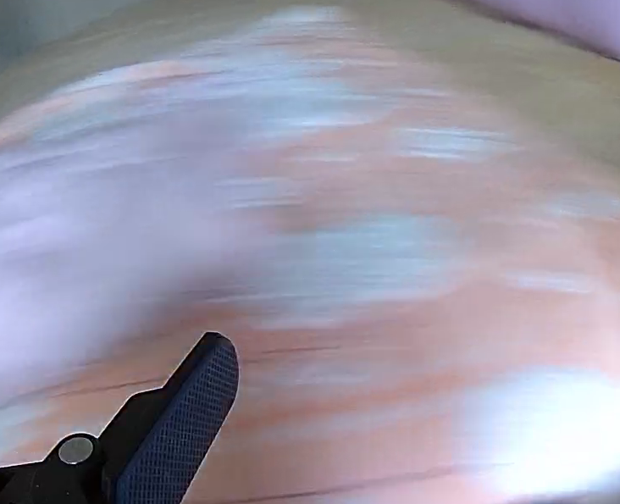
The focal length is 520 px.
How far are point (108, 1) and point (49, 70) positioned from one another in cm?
162.0

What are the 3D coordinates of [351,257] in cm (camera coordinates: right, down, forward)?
(2.5, 0.3, 31.6)

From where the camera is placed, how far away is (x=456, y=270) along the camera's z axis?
280 mm

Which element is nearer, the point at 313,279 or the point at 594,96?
the point at 313,279

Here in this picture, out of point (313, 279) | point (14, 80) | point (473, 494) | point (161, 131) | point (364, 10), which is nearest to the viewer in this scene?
point (473, 494)

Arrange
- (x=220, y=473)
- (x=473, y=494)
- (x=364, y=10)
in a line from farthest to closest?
(x=364, y=10)
(x=220, y=473)
(x=473, y=494)

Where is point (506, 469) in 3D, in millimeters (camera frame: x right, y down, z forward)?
(81, 99, 205)

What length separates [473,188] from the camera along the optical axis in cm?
33.5

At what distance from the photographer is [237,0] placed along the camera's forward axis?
1.201 metres

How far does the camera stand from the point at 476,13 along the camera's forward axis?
67.5cm

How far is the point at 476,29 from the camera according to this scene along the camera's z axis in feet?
2.024

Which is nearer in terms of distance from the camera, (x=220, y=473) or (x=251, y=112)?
(x=220, y=473)

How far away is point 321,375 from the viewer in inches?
10.16

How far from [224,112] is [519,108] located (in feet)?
1.067

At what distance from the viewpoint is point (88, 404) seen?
29.5 cm

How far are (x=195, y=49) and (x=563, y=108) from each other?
669 mm

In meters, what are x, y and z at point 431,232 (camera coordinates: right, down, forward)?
(0.074, -0.012, 0.311)

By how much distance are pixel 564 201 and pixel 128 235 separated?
1.047ft

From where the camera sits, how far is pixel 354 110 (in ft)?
1.602

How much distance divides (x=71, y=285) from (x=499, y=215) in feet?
1.009

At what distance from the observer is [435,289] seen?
27.4 centimetres

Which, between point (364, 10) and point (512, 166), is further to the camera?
point (364, 10)

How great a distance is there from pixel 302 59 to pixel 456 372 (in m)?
0.538
